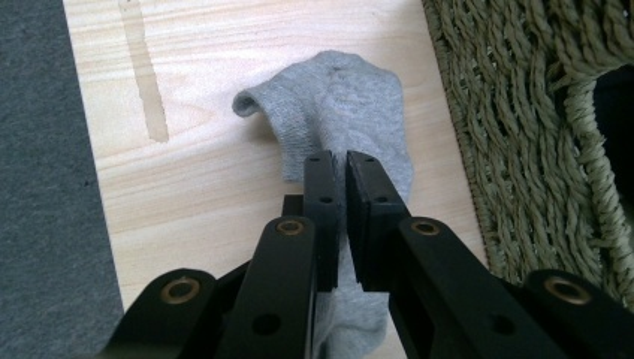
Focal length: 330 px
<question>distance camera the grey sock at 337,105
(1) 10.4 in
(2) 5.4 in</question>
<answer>(2) 5.4 in</answer>
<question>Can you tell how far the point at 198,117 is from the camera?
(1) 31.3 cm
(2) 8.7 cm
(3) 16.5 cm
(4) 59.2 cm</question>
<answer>(3) 16.5 cm</answer>
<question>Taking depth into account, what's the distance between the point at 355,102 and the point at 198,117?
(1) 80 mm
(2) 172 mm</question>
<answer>(1) 80 mm</answer>
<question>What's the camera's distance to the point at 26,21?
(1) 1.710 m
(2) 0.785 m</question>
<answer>(2) 0.785 m</answer>
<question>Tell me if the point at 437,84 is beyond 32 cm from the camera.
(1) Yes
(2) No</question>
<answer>(2) No</answer>
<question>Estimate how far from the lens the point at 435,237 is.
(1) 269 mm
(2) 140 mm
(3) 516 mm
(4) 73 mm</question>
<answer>(4) 73 mm</answer>
